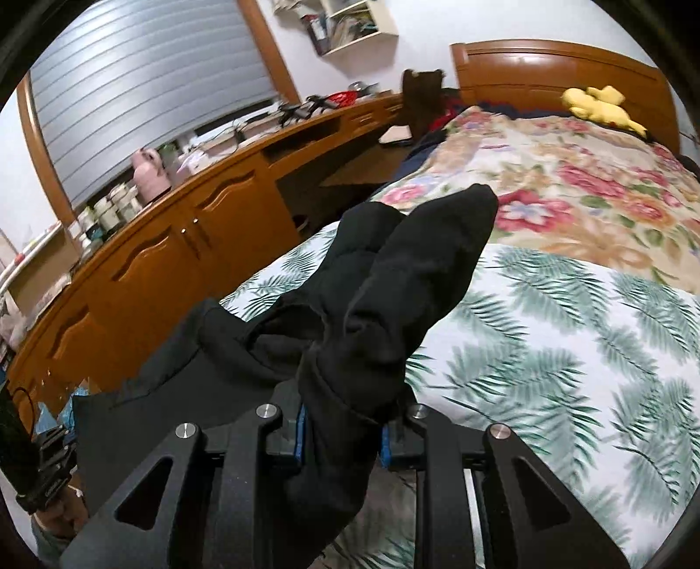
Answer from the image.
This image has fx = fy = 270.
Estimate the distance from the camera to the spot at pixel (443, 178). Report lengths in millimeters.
626

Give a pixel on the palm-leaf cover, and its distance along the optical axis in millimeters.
(568, 350), 205mm

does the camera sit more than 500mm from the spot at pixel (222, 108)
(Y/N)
Y

